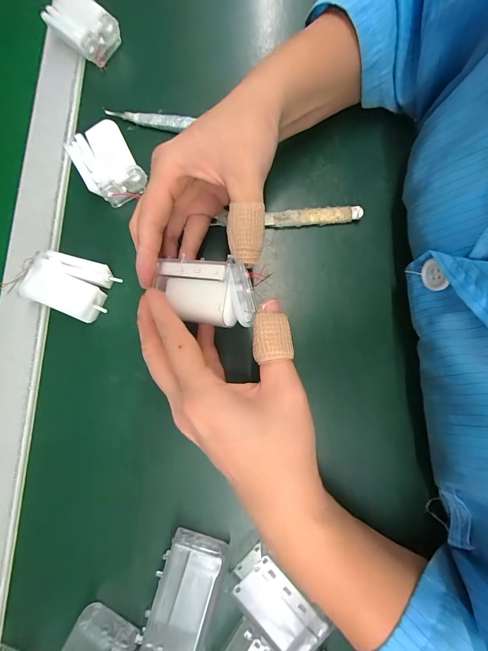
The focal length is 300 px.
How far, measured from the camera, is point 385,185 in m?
0.25

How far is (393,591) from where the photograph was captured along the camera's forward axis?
0.15 metres

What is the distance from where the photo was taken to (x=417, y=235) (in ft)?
0.68

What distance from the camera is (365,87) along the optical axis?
0.746 feet

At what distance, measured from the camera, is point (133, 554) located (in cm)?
20.7

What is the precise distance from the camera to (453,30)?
184mm

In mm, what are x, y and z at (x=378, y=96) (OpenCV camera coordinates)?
(109, -184, 241)

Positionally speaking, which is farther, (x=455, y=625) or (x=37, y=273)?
(x=37, y=273)

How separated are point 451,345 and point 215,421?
0.449ft

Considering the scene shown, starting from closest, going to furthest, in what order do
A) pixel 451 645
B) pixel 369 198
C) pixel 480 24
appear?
pixel 451 645 < pixel 480 24 < pixel 369 198

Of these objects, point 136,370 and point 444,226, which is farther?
point 136,370

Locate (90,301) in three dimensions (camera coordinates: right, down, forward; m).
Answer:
(-0.113, -0.017, 0.221)

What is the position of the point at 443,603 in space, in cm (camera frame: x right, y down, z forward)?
(9.8, 13.6, 14.6)

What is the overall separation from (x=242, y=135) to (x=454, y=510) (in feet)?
0.85

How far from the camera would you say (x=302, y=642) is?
6.85 inches

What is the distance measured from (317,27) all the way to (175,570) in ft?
1.18

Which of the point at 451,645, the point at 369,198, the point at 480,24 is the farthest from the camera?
the point at 369,198

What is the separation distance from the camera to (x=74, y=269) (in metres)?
0.22

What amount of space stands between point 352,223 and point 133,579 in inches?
12.05

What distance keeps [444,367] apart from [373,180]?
168 mm

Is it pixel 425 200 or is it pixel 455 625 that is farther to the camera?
pixel 425 200

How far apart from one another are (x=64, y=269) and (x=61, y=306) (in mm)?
29

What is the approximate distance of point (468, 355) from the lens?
0.528ft
